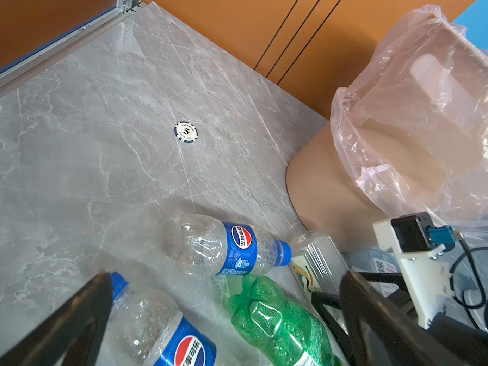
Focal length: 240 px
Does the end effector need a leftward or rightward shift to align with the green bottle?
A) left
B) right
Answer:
B
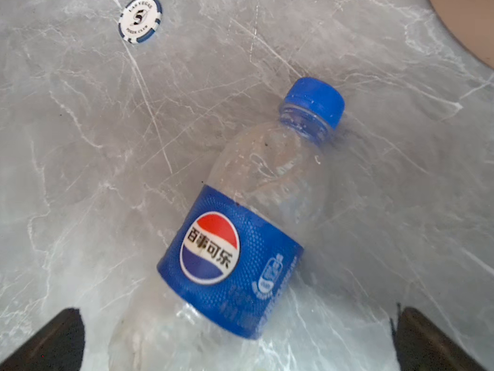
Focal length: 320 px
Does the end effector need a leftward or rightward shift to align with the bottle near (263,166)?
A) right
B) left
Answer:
A
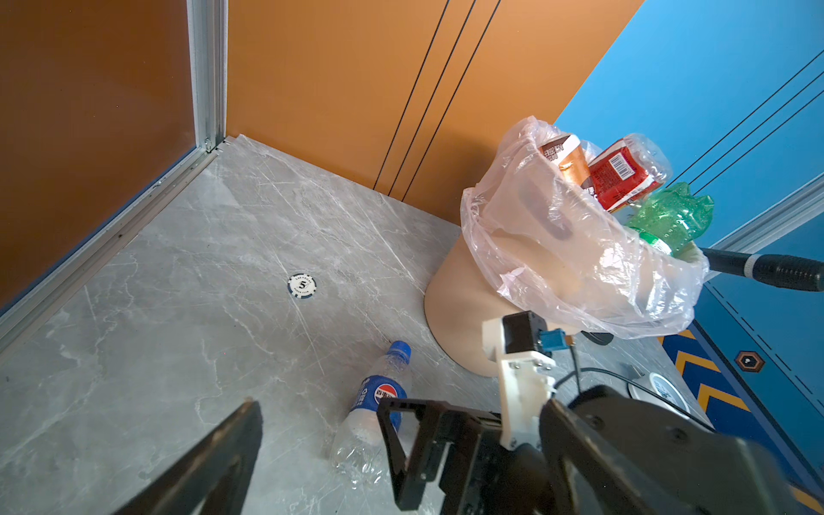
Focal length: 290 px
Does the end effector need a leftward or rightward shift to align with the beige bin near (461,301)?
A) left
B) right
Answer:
B
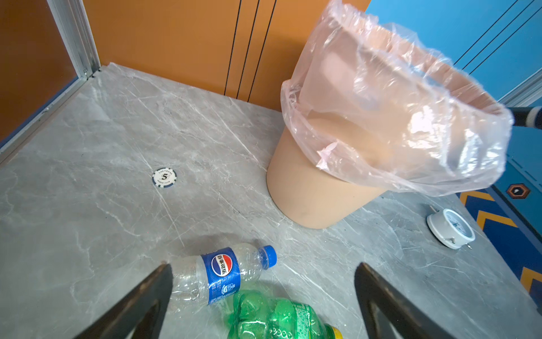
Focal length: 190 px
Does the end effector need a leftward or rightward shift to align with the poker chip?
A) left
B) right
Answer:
A
